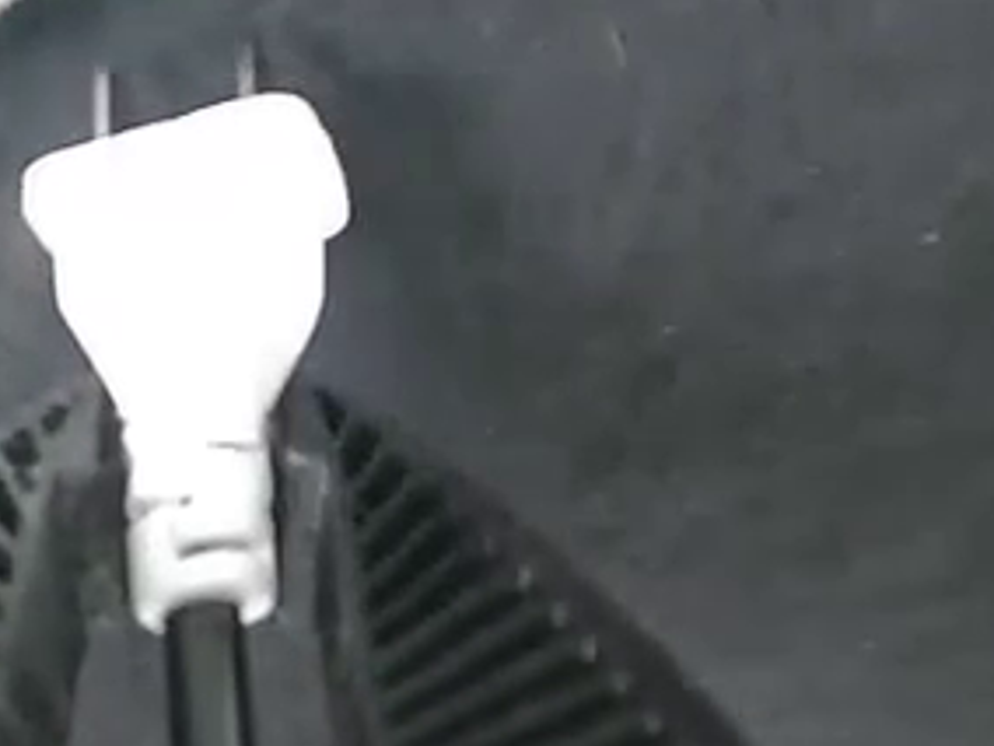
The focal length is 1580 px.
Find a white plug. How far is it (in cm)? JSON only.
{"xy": [187, 225], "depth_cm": 12.4}
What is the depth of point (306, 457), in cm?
12.1
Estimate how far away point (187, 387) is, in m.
0.12
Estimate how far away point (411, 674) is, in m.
0.10
